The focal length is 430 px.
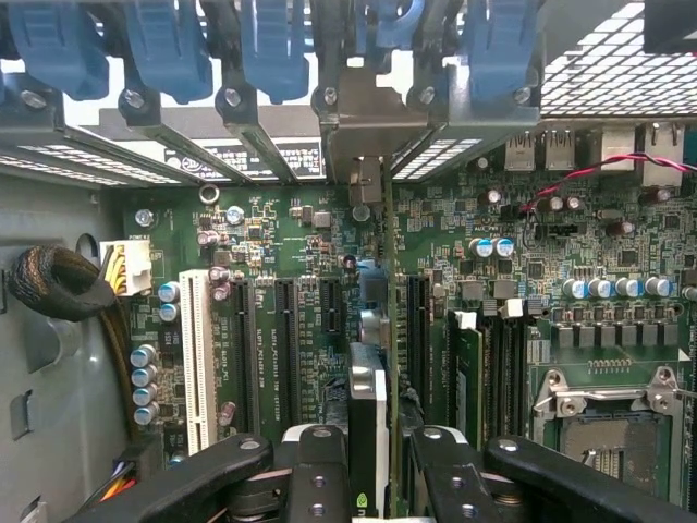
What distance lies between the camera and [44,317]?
15.2 centimetres

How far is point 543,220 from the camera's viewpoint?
203mm

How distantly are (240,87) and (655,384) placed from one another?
0.232 m

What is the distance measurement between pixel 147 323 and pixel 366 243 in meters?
0.109

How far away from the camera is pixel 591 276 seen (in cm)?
20.5

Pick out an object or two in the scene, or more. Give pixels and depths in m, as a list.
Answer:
- RAM module [469, 371]: 0.183 m
- pale metal end bracket [366, 143]: 0.109 m
- open CPU socket [611, 430]: 0.210 m
- green motherboard [272, 233]: 0.200 m
- gpu [368, 398]: 0.129 m

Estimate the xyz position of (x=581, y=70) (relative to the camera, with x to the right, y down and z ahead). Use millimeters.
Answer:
(64, -54, 116)

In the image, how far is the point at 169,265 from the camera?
19.9cm

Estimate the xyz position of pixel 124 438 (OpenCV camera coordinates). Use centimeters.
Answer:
(-10.7, 8.2, 20.3)

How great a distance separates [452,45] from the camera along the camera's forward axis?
0.283 ft

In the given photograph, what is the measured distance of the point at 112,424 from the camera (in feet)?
0.637

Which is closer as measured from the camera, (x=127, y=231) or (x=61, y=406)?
(x=61, y=406)

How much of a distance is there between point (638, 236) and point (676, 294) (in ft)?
0.115

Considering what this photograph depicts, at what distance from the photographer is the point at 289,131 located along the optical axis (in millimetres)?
199

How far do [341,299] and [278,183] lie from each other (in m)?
0.061

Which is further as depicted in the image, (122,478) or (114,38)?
(122,478)

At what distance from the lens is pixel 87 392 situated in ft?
0.584

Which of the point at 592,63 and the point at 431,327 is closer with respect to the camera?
the point at 592,63
